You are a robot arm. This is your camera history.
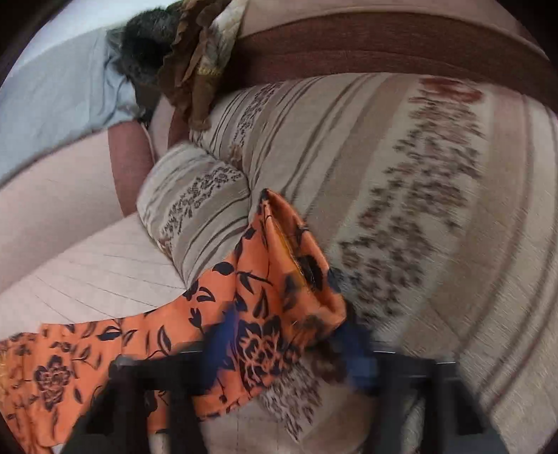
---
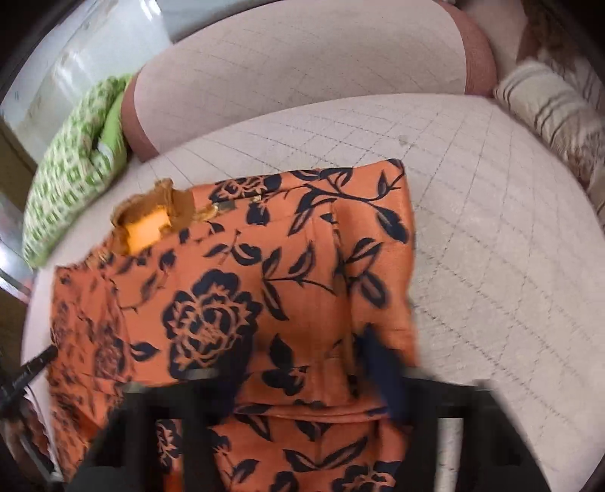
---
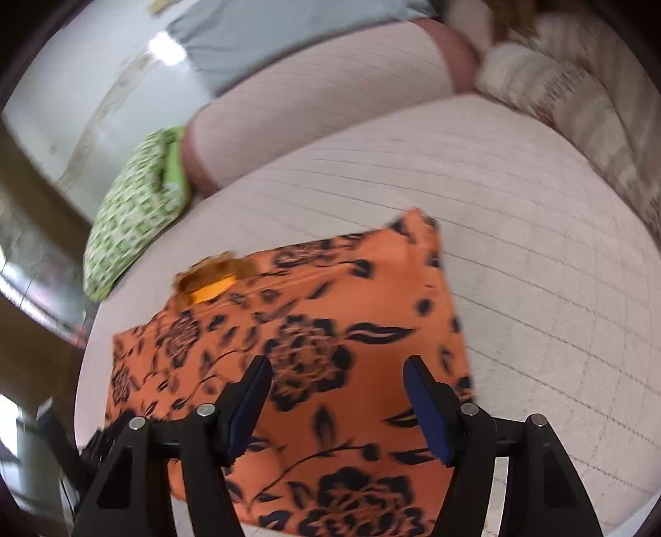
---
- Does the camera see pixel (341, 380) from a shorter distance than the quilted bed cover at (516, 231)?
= yes
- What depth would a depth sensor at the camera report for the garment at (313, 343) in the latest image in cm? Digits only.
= 17.8
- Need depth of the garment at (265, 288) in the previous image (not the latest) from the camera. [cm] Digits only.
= 12.8
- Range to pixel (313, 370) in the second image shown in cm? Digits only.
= 10.2
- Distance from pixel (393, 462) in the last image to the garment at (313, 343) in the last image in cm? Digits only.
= 9.7
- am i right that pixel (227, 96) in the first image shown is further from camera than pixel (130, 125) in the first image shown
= no
